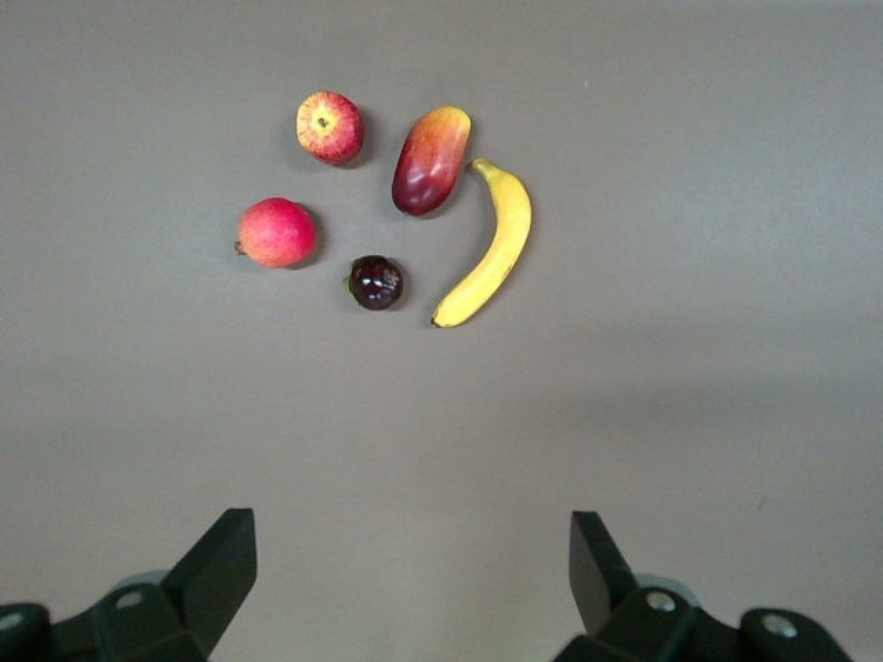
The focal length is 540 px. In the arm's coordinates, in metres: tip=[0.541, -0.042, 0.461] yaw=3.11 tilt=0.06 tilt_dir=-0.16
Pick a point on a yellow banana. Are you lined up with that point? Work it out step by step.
Yellow banana: pixel (490, 250)
Where the gripper would land: (460, 357)
Gap right in the picture ≈ 0.036 m
Gap up in the picture ≈ 0.120 m
Picture right, in the arm's axes = (cos(yaw), sin(yaw)) = (cos(3.11), sin(3.11)) = (-1.000, 0.032)
Picture up, in the arm's axes = (-sin(yaw), cos(yaw)) = (-0.032, -1.000)
Move = gap right · picture right + gap up · picture up = 0.036 · (-1.000, 0.032) + 0.120 · (-0.032, -1.000) = (-0.040, -0.119) m
Goal = tip + move = (0.541, -0.042) + (-0.040, -0.119) = (0.501, -0.161) m
Distance to move = √((-0.040)² + (-0.119)²) = 0.126 m
Lined up (within 0.02 m)? 0.126 ≥ 0.02, so no
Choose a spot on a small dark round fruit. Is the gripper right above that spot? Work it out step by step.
Small dark round fruit: pixel (375, 280)
Where the gripper would land: (460, 357)
Gap right in the picture ≈ -0.087 m
Gap up in the picture ≈ 0.090 m
Picture right, in the arm's axes = (cos(yaw), sin(yaw)) = (cos(3.11), sin(3.11)) = (-1.000, 0.032)
Picture up, in the arm's axes = (-sin(yaw), cos(yaw)) = (-0.032, -1.000)
Move = gap right · picture right + gap up · picture up = -0.087 · (-1.000, 0.032) + 0.090 · (-0.032, -1.000) = (0.084, -0.093) m
Goal = tip + move = (0.541, -0.042) + (0.084, -0.093) = (0.625, -0.135) m
Distance to move = √(0.084² + (-0.093)²) = 0.125 m
Lined up (within 0.02 m)? 0.125 ≥ 0.02, so no
